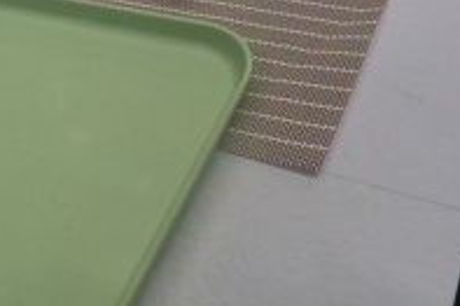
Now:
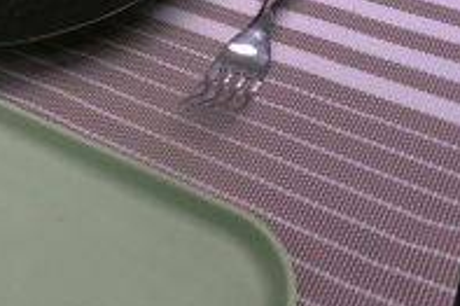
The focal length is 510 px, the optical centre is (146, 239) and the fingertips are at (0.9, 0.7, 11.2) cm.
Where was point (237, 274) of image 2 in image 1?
[212, 67]
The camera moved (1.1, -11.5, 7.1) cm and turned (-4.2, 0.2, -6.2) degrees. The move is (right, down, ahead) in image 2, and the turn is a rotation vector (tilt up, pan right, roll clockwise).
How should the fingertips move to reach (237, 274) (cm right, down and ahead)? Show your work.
In image 1: (212, 67)
Lens distortion: small
Without the rotation = (212, 67) rotated by (4.2, -0.2, 6.2) degrees = (233, 33)
Parallax in y = 33 - 274 = -241 px
Pixels from centre = 33 - 239 = -206 px
Depth = (focal length * move down - pixels from centre * move ahead) / parallax = (510 * (-11.5) - (-206) * 7.1) / (-241) = (-5865 - (-1462.6)) / (-241) = -4402.4 / (-241) = 18.3 cm
Right of the camera = (x - centre x) * depth / focal length = (237 - 146) * 18.3 / 510 = 3.3 cm
Down from the camera = (y - centre y) * depth / focal length = (274 - 239) * 18.3 / 510 = 1.3 cm
Offset = (right, down, depth) - fingertips = (3.3, 1.3, 18.3) - (0.9, 0.7, 11.2) = (2.4, 0.6, 7.1) cm
Would the fingertips close on that exact spot? no
